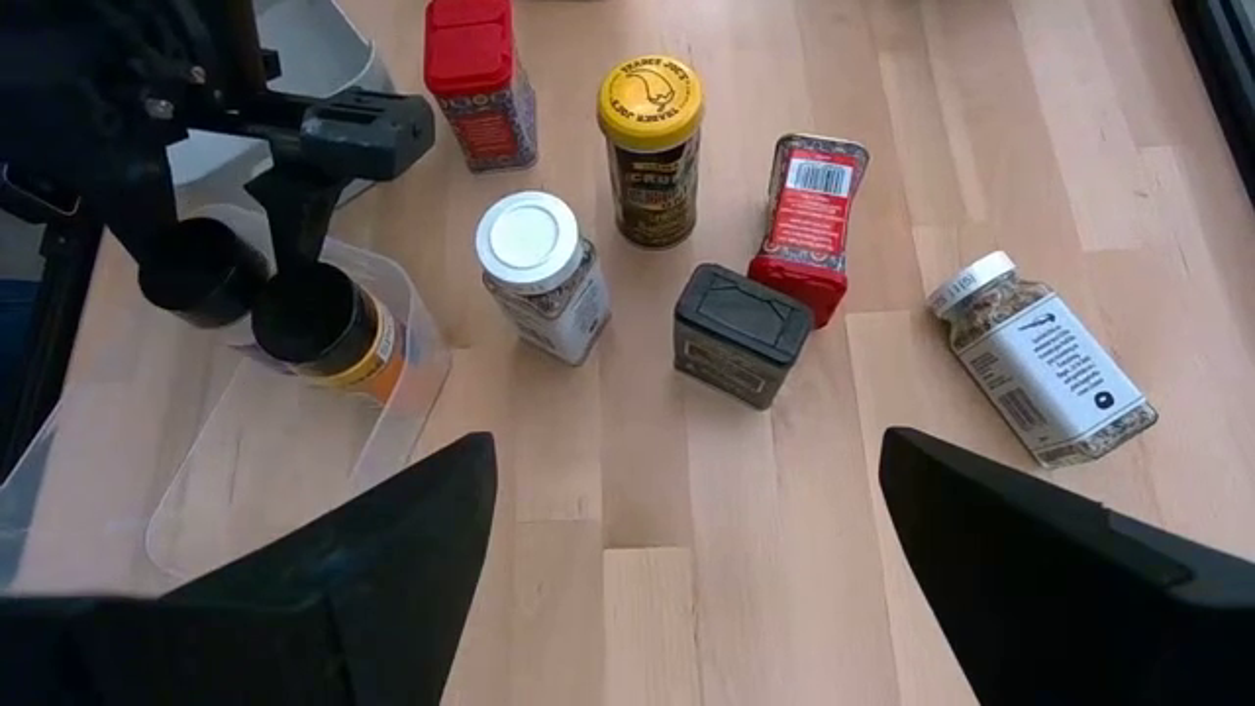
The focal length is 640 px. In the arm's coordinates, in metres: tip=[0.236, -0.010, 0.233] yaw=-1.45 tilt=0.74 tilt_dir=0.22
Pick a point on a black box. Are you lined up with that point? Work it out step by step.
Black box: pixel (742, 324)
Where the gripper would land if lowered straight down: (682, 556)
Offset right in the picture ≈ 0.028 m
Offset up in the picture ≈ 0.092 m
Picture right, in the arm's axes = (cos(yaw), sin(yaw)) = (cos(-1.45), sin(-1.45)) = (0.121, -0.993)
Picture up, in the arm's axes = (-sin(yaw), cos(yaw)) = (0.993, 0.121)
Move = offset right * picture right + offset up * picture up = 0.028 * (0.121, -0.993) + 0.092 * (0.993, 0.121) = (0.095, -0.017) m
Target = tip + move = (0.236, -0.010) + (0.095, -0.017) = (0.331, -0.027) m
Distance to move = sqrt(0.095^2 + (-0.017)^2) = 0.097 m
Lined up (within 0.02 m)? 0.097 >= 0.02, so no
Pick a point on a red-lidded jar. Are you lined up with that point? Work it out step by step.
Red-lidded jar: pixel (473, 69)
Where the gripper would land if lowered straight down: (682, 556)
Offset right in the picture ≈ -0.104 m
Offset up in the picture ≈ 0.239 m
Picture right, in the arm's axes = (cos(yaw), sin(yaw)) = (cos(-1.45), sin(-1.45)) = (0.121, -0.993)
Picture up, in the arm's axes = (-sin(yaw), cos(yaw)) = (0.993, 0.121)
Move = offset right * picture right + offset up * picture up = -0.104 * (0.121, -0.993) + 0.239 * (0.993, 0.121) = (0.225, 0.132) m
Target = tip + move = (0.236, -0.010) + (0.225, 0.132) = (0.461, 0.122) m
Distance to move = sqrt(0.225^2 + 0.132^2) = 0.261 m
Lined up (within 0.02 m)? 0.261 >= 0.02, so no
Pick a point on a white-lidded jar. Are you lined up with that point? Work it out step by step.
White-lidded jar: pixel (538, 257)
Where the gripper would land if lowered straight down: (682, 556)
Offset right in the picture ≈ -0.058 m
Offset up in the picture ≈ 0.113 m
Picture right, in the arm's axes = (cos(yaw), sin(yaw)) = (cos(-1.45), sin(-1.45)) = (0.121, -0.993)
Picture up, in the arm's axes = (-sin(yaw), cos(yaw)) = (0.993, 0.121)
Move = offset right * picture right + offset up * picture up = -0.058 * (0.121, -0.993) + 0.113 * (0.993, 0.121) = (0.105, 0.071) m
Target = tip + move = (0.236, -0.010) + (0.105, 0.071) = (0.341, 0.061) m
Distance to move = sqrt(0.105^2 + 0.071^2) = 0.127 m
Lined up (within 0.02 m)? 0.127 >= 0.02, so no
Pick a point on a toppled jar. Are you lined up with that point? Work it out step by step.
Toppled jar: pixel (1073, 408)
Where the gripper would land if lowered straight down: (682, 556)
Offset right in the picture ≈ 0.184 m
Offset up in the picture ≈ 0.062 m
Picture right, in the arm's axes = (cos(yaw), sin(yaw)) = (cos(-1.45), sin(-1.45)) = (0.121, -0.993)
Picture up, in the arm's axes = (-sin(yaw), cos(yaw)) = (0.993, 0.121)
Move = offset right * picture right + offset up * picture up = 0.184 * (0.121, -0.993) + 0.062 * (0.993, 0.121) = (0.084, -0.175) m
Target = tip + move = (0.236, -0.010) + (0.084, -0.175) = (0.320, -0.185) m
Distance to move = sqrt(0.084^2 + (-0.175)^2) = 0.194 m
Lined up (within 0.02 m)? 0.194 >= 0.02, so no
